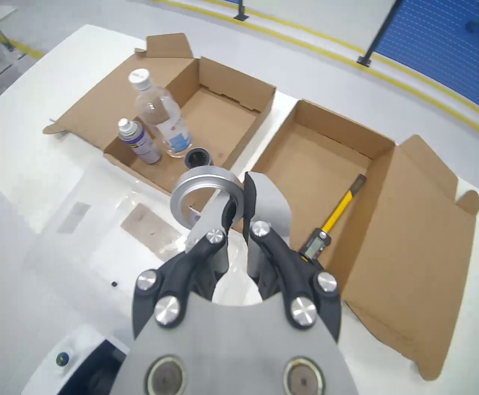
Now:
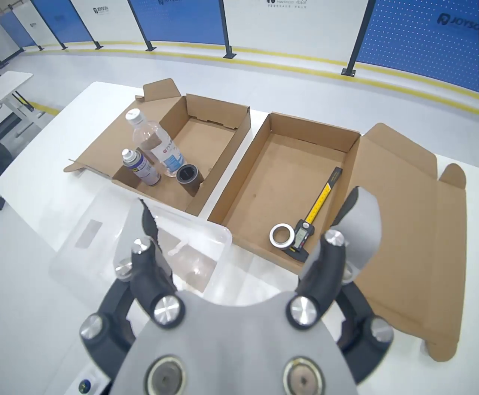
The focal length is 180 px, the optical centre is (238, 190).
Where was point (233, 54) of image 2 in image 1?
[245, 16]
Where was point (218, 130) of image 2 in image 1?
[233, 108]
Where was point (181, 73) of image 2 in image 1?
[184, 27]
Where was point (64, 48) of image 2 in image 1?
out of view
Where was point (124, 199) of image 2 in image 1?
[118, 180]
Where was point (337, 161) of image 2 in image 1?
[362, 167]
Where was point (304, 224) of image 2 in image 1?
[321, 234]
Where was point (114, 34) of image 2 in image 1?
out of view
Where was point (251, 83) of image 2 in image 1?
[261, 54]
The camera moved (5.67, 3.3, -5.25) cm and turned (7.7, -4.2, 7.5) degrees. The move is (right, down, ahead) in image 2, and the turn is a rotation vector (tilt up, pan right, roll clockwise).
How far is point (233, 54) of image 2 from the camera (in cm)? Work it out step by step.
In image 1: (245, 16)
Lens distortion: too large to triangulate
Depth by eye ~ 229.3 cm
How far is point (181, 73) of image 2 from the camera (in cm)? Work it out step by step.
In image 1: (184, 27)
Lens distortion: too large to triangulate
Depth by eye ~ 227.7 cm
